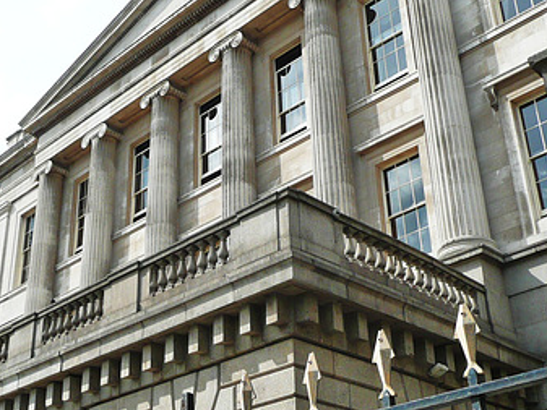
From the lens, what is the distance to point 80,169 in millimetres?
32358

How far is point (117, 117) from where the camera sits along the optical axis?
98.9 feet

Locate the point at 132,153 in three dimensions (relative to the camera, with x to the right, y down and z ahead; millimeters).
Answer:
(-5168, -1900, 30236)

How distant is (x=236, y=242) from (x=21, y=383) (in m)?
6.36

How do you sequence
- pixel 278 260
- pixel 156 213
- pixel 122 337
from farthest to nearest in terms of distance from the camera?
pixel 156 213 > pixel 122 337 > pixel 278 260

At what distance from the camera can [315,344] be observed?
12832 millimetres

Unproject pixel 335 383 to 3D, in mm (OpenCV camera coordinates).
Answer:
(941, 2741, 12856)

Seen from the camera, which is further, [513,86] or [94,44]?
[94,44]

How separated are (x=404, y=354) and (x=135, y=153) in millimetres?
17976

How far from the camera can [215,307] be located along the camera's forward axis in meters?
13.2

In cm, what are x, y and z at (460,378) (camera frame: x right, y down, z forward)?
(354, 331, 1608)

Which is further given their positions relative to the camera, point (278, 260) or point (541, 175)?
point (541, 175)

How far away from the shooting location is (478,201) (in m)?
18.9

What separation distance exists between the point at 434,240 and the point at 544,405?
4450 mm

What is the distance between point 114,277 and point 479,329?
694 cm

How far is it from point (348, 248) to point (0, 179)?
2760 cm

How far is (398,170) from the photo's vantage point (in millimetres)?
21532

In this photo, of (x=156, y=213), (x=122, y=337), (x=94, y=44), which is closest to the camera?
(x=122, y=337)

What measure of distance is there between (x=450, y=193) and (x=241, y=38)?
32.2ft

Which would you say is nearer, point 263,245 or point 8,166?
point 263,245

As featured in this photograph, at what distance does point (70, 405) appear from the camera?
1618 centimetres

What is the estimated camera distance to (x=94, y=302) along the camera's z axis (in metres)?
16.3

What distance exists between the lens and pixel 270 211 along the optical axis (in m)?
13.2
